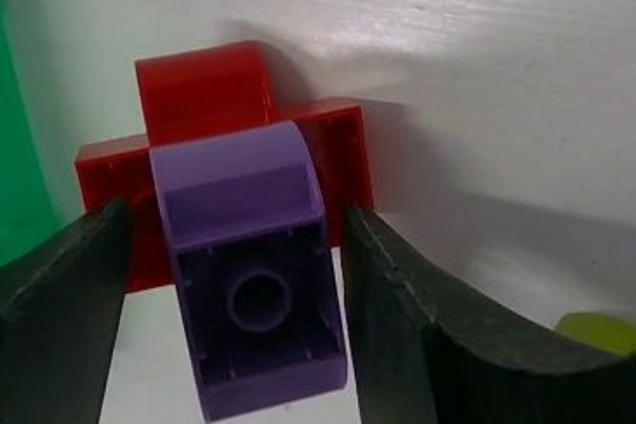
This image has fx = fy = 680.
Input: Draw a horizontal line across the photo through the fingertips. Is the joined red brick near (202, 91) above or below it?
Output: Above
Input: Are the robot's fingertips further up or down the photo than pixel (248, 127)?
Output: Down
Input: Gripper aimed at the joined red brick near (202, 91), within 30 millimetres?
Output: Yep
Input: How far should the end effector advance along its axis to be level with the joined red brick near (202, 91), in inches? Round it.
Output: 1
